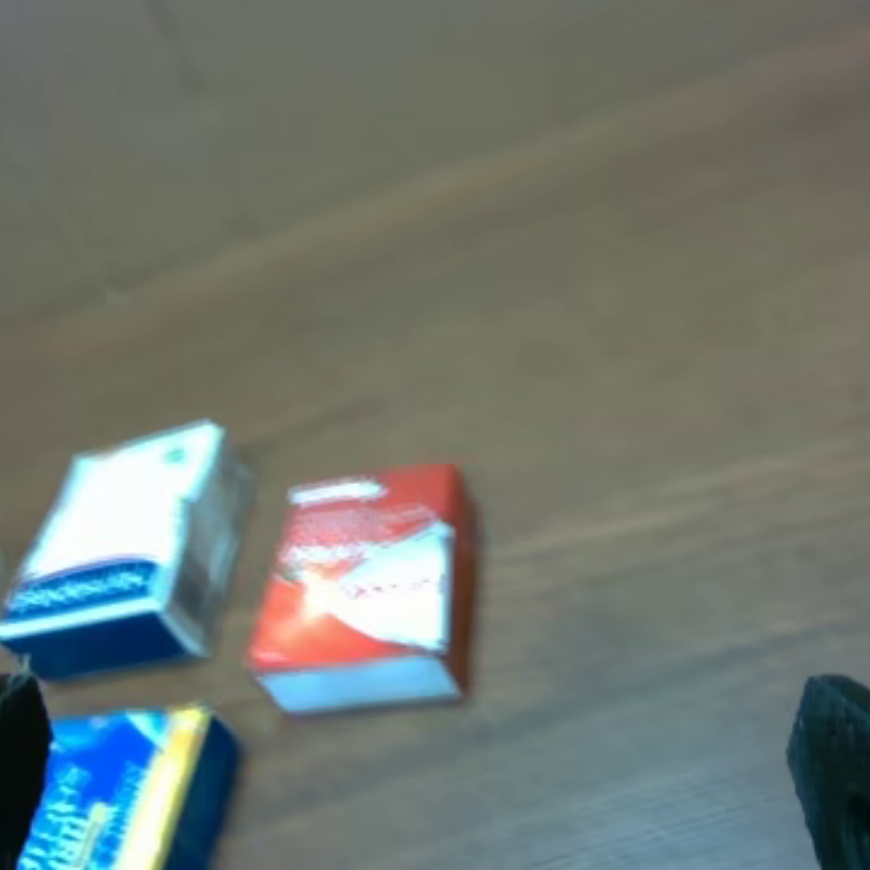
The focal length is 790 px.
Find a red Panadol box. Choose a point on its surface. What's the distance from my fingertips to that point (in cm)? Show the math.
Where the fingertips would meet: pixel (407, 719), depth ≈ 9.5 cm
Red Panadol box: pixel (358, 644), depth ≈ 25.8 cm
Ahead = object depth − fingertip depth = 25.8 − 9.5 = 16.3 cm
Right of the fingertips ≈ -1.6 cm
Down from the fingertips ≈ 3.5 cm
Straight-line distance = √(ahead² + right² + down²) = √(16.3² + (-1.6)² + 3.5²) = 16.7 cm
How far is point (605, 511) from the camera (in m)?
0.302
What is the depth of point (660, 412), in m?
0.332
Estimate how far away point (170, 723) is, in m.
0.258
